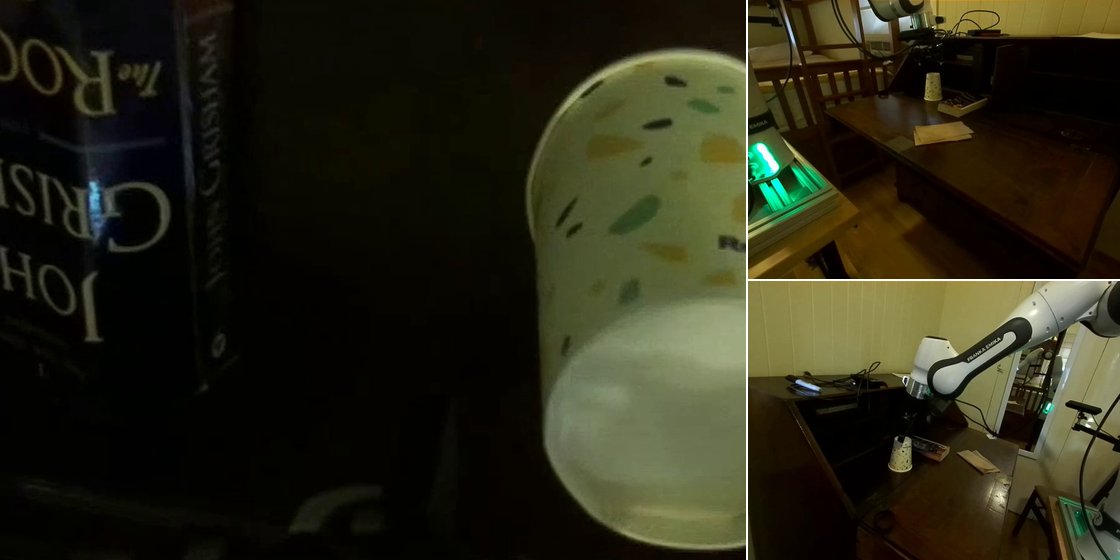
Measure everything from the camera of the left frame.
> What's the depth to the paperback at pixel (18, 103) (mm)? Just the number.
263
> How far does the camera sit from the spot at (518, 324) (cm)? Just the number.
30.0
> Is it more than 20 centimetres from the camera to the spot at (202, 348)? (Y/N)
Y.
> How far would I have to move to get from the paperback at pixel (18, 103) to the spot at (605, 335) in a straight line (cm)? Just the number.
17.1
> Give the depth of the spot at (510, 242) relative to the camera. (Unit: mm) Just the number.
287
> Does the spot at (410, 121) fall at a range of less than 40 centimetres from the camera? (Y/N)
Y.
